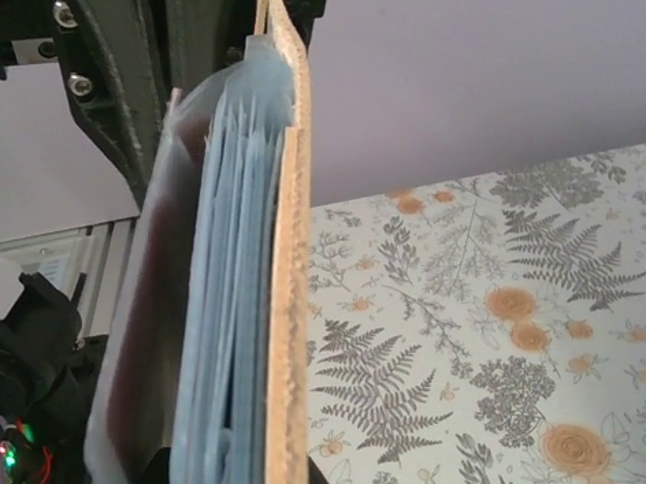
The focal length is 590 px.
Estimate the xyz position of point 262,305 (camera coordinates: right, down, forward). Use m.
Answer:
(-0.008, 0.008, 0.072)

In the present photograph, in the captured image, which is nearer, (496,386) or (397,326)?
(496,386)

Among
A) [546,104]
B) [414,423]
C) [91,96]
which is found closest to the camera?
[91,96]

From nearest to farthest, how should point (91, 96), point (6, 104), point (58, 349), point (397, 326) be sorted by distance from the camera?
point (91, 96) → point (58, 349) → point (397, 326) → point (6, 104)

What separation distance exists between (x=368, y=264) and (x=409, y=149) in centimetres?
18.1

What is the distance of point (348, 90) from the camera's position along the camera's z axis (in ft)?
2.192

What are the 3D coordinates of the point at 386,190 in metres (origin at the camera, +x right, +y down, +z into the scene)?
(0.075, -0.063, 0.757)

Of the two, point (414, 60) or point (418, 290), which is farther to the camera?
point (414, 60)

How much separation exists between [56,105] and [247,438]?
656 millimetres

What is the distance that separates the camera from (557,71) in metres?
0.694

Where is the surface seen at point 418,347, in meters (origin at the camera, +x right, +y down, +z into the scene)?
(0.080, 0.092, 0.522)

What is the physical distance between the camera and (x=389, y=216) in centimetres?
67.3

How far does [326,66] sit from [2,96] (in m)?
0.359

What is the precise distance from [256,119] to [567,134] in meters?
0.731

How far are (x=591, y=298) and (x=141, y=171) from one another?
0.507 meters

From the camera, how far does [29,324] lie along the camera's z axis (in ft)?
1.296

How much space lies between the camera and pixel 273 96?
8.4 cm

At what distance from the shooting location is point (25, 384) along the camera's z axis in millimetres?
390

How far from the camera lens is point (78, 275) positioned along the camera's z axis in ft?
2.150

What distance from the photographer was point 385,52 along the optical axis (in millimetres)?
649

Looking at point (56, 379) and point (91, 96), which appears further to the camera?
point (56, 379)

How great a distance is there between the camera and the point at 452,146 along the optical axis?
0.732 m

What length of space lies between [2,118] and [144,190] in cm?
61.7
